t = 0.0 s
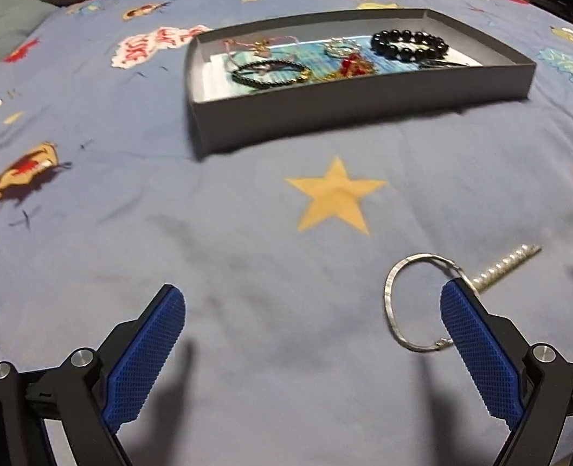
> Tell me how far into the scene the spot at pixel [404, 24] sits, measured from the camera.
Its depth is about 13.3 inches.
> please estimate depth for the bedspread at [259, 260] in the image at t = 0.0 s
Close to 6.2 inches.
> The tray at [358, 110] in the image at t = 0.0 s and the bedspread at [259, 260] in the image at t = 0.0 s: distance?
Just about 4.7 inches.
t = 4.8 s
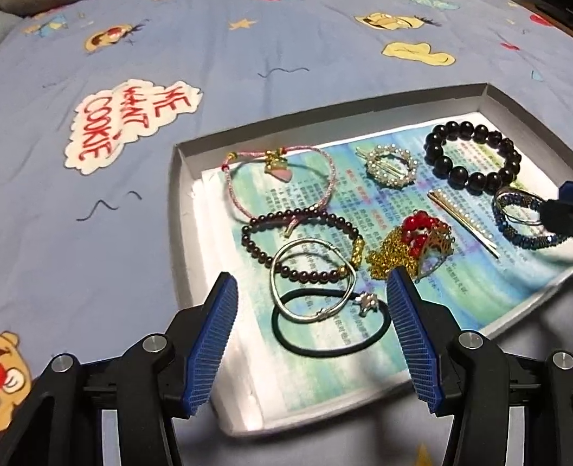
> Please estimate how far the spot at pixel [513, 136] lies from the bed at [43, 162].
I'd say 17.9 inches.
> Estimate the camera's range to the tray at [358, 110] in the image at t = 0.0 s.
Somewhere near 8.1 inches.
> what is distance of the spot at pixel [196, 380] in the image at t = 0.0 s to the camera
It's 5.0 inches away.
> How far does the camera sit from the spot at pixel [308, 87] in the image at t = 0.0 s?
I'd say 7.3 inches.
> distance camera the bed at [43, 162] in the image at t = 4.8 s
The camera is 10.3 inches from the bed at [43, 162] in the image at t = 4.8 s.
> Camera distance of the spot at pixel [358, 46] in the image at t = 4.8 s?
About 15.0 inches from the camera.
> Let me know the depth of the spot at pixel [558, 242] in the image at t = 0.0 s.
Around 5.9 inches.
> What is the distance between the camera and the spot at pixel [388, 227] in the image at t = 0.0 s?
It's roughly 6.5 inches from the lens.
